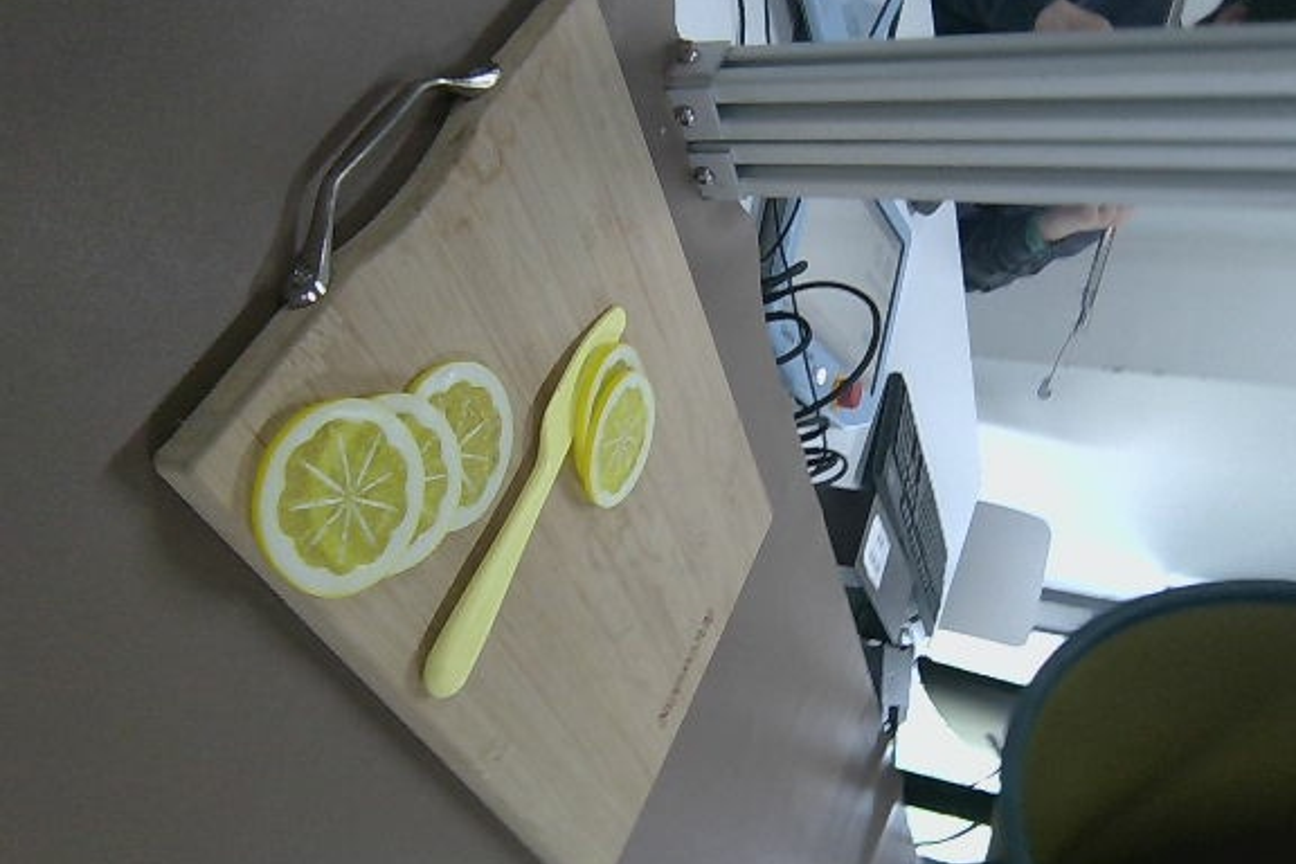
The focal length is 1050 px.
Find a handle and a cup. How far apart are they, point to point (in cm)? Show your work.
Handle: pixel (453, 658), depth: about 36.2 cm
Cup: pixel (1218, 844), depth: about 15.9 cm
Difference across the image: about 16.8 cm
Depth difference = 36.2 - 15.9 = 20.3 cm
Distance = sqrt(difference across the image^2 + depth difference^2) = sqrt(16.8^2 + 20.3^2) = 26.4 cm
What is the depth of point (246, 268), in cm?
29.1
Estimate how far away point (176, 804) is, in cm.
29.7
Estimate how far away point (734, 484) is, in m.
0.578
